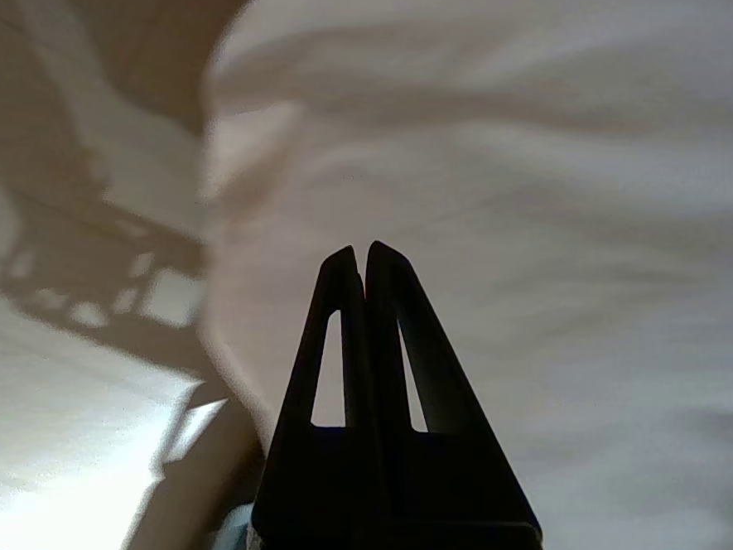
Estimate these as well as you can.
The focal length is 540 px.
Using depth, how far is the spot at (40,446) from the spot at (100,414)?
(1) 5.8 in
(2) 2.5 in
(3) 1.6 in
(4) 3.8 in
4
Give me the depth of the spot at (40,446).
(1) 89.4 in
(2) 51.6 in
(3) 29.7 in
3
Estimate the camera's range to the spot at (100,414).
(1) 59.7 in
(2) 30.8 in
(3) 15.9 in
2
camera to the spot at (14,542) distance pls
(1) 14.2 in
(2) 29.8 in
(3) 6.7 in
2
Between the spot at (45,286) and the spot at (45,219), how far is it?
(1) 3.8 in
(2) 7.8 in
1
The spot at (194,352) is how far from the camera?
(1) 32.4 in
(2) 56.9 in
1
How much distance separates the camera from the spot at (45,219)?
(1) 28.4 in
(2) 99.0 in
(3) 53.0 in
1
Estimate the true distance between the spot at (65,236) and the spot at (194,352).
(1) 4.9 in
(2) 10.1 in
2
